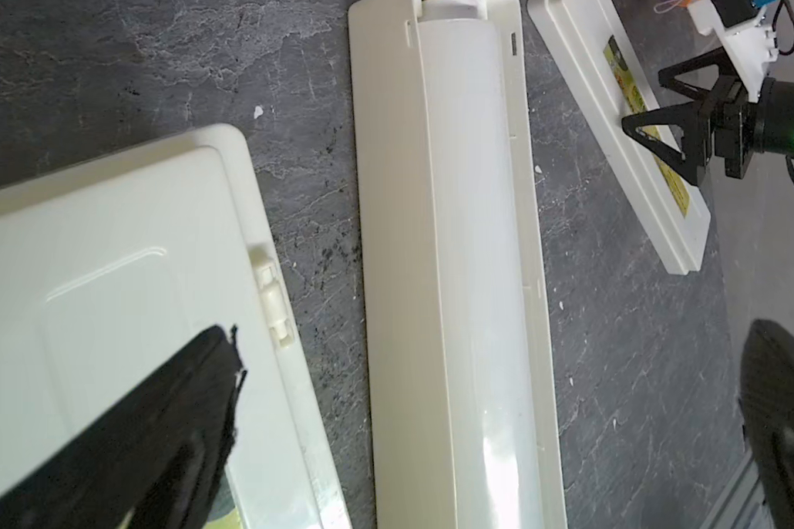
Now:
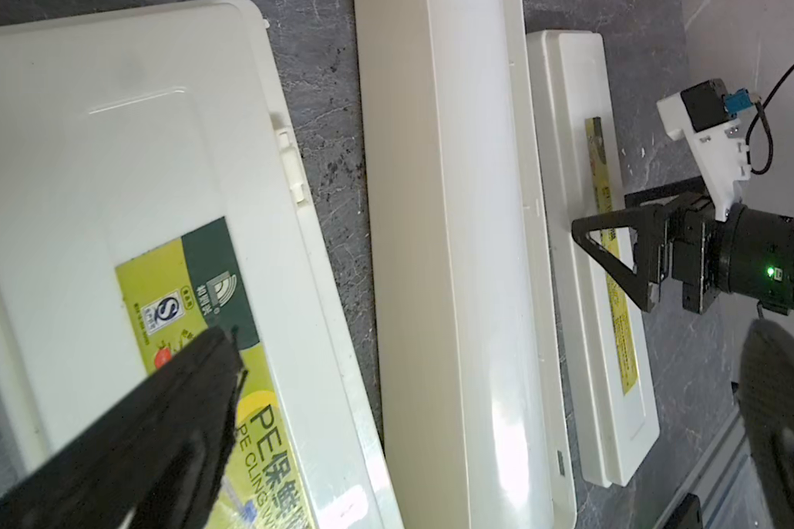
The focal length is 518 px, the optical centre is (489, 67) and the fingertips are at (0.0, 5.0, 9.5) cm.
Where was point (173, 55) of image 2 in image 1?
[144, 217]
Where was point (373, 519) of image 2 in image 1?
out of view
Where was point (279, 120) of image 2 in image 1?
[262, 253]
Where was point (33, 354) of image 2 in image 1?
out of view
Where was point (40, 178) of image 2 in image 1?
out of view
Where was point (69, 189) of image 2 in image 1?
[29, 381]
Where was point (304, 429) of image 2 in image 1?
out of view
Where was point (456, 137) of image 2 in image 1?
[453, 232]
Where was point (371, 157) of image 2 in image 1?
[367, 242]
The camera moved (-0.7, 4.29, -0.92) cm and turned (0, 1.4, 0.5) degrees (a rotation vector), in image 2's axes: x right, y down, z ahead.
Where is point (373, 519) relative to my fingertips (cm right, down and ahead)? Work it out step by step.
Same point in image 1: out of view, so can't triangulate
Depth ~ 18.3 cm
Right of the camera ~ -4.1 cm
Down from the camera ~ 15.0 cm
From the fingertips = (right, down, depth) - fingertips = (-4.1, 15.0, 18.3) - (0.0, 5.0, 9.5) = (-4.1, 10.0, 8.8) cm
Between the fingers? no
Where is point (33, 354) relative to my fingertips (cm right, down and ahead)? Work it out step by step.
Same point in image 1: out of view, so can't triangulate
Depth ~ 12.2 cm
Right of the camera ~ -10.8 cm
Down from the camera ~ 6.4 cm
From the fingertips = (right, down, depth) - fingertips = (-10.8, 6.4, 12.2) - (0.0, 5.0, 9.5) = (-10.8, 1.4, 2.7) cm
Between the fingers? no
